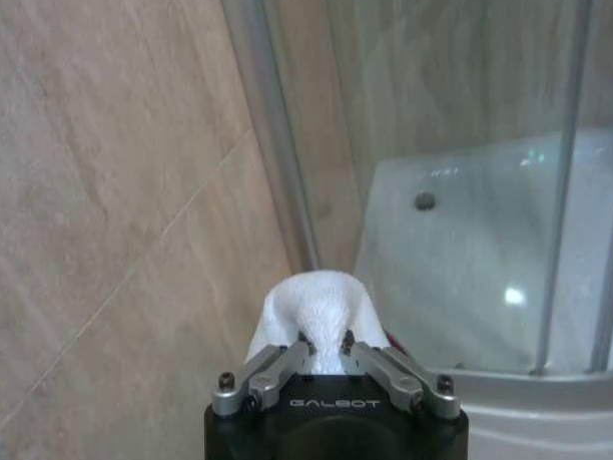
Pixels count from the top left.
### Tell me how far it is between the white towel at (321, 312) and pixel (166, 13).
26.3 centimeters.

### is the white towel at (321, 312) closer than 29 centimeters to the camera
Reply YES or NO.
YES.

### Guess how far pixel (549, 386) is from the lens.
51.9 centimeters.

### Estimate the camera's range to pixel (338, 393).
12.6 centimeters.

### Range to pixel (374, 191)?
46.0 centimeters.

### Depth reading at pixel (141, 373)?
26.9 centimeters.

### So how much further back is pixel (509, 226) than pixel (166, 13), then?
12.8 centimeters.

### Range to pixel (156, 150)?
28.7 centimeters.

